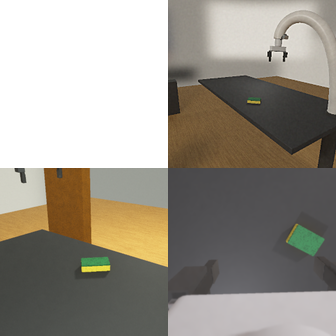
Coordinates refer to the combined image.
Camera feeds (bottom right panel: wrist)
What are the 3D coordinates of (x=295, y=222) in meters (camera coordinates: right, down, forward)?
(0.137, -0.091, 0.459)

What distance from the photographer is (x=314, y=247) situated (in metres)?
0.455

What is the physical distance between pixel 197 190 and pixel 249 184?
0.150m

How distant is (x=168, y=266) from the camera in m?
0.498

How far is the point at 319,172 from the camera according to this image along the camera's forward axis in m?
0.417

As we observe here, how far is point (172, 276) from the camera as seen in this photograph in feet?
1.672

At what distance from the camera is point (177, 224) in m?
0.457

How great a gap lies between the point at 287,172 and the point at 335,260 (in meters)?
0.324

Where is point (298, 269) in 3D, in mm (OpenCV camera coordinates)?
(163, 62, 507)

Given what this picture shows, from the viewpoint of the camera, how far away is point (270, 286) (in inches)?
20.69

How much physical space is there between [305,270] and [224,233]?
0.989 ft

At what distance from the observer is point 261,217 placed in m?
0.453

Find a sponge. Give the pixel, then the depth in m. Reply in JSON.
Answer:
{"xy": [304, 240], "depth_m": 0.448}

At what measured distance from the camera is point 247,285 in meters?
0.523
